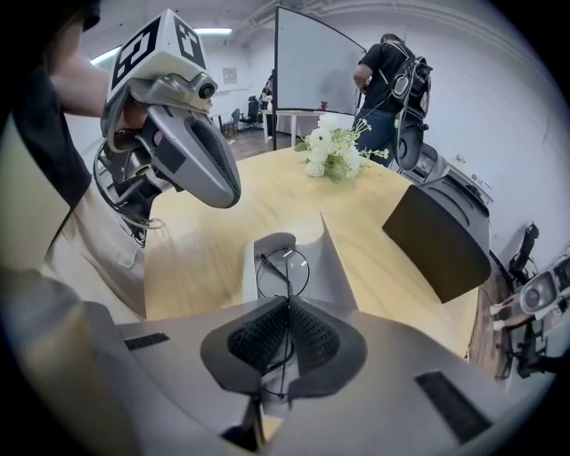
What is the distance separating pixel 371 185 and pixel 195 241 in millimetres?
362

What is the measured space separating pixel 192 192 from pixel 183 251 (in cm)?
11.7

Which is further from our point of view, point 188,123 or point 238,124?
point 238,124

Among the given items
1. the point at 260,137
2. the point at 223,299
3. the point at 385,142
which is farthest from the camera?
the point at 260,137

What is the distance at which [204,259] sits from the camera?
159mm

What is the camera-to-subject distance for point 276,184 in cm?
27.1

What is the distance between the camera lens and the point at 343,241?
175 mm

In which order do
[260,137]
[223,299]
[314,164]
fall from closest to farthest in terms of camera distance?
[223,299] → [314,164] → [260,137]

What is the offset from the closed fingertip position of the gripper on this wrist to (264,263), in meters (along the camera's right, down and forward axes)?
(-0.022, -0.015, 0.046)

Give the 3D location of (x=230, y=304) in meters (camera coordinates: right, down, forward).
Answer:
(-0.061, 0.077, 0.125)

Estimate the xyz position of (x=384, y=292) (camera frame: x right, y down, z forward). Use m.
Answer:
(0.109, 0.071, 0.128)

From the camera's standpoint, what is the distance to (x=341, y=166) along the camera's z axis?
10.23 inches

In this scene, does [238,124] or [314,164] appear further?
[238,124]

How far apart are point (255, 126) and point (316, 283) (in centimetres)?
518.3

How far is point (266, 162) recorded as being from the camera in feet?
1.15

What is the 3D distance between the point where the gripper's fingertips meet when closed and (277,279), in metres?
0.04

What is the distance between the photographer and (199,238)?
182 millimetres

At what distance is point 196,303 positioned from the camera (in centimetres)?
12.2

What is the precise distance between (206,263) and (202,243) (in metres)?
0.04

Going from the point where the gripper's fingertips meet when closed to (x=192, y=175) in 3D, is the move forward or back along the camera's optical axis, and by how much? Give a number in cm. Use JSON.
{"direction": "back", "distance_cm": 1.9}

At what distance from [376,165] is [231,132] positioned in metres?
4.71

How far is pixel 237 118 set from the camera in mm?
3387

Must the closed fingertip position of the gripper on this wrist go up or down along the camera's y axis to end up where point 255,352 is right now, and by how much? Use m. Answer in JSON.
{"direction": "down", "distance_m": 0.018}

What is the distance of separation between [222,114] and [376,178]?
4.78m

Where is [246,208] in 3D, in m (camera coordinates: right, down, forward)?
(-0.072, -0.037, 0.222)

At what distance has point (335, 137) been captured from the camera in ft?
0.70

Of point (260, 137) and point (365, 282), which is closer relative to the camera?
point (365, 282)
